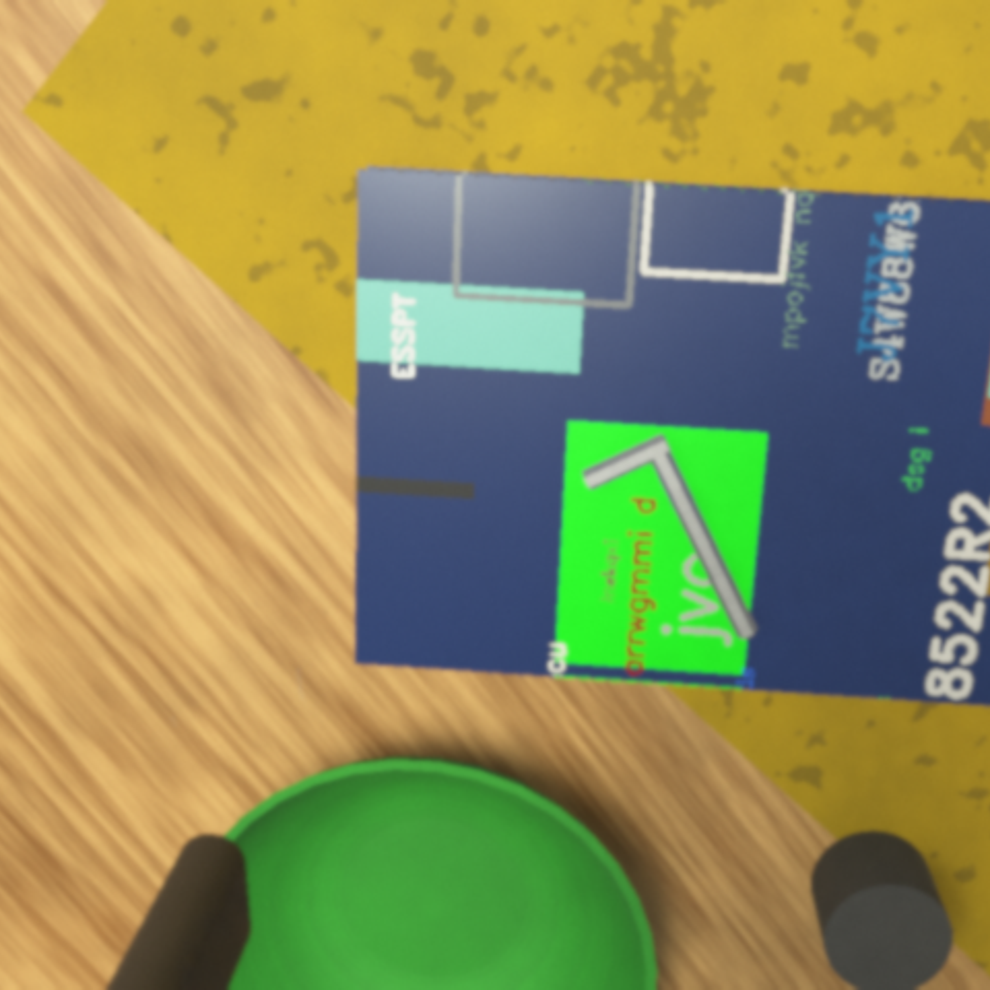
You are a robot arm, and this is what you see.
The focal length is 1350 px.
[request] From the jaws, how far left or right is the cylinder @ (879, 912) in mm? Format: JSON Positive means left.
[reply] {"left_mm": -69}
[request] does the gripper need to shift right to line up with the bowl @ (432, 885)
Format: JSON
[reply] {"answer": false}
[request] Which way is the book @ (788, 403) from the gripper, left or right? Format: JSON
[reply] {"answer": "right"}
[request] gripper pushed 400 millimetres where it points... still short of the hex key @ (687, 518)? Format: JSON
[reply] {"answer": false}
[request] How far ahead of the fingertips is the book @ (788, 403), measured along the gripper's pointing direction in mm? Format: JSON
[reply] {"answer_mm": 246}
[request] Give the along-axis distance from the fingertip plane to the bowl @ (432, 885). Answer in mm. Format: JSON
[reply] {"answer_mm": 253}
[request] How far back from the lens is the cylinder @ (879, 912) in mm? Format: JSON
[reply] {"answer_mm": 393}
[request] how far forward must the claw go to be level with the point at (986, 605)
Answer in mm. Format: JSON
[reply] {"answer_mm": 245}
